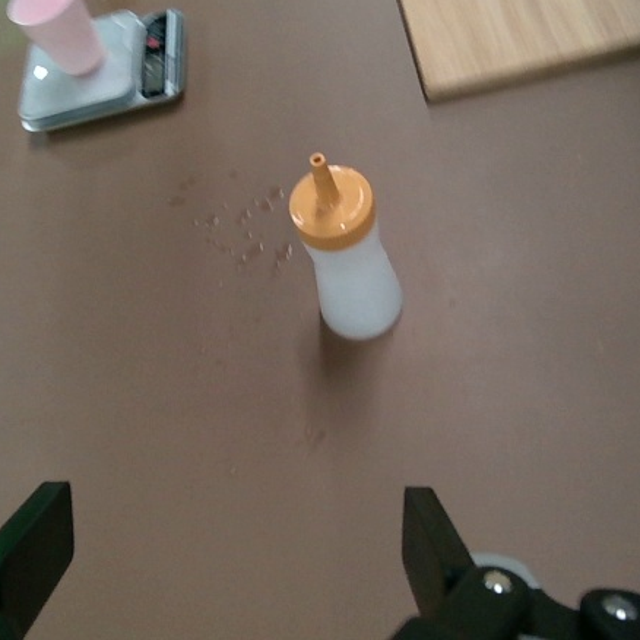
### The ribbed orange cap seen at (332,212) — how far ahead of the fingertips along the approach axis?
19.4cm

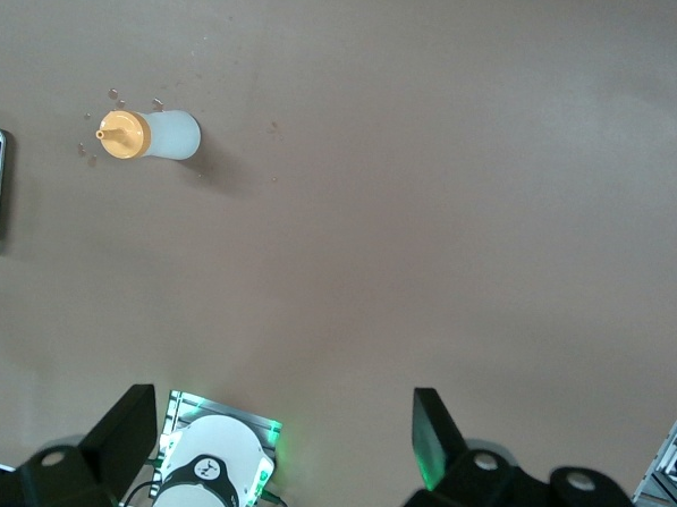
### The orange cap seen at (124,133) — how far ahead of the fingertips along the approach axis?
34.5cm

